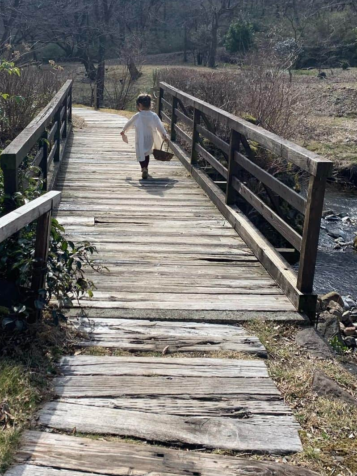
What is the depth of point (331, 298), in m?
6.363
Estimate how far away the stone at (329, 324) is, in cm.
410.2
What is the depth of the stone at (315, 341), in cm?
356.2
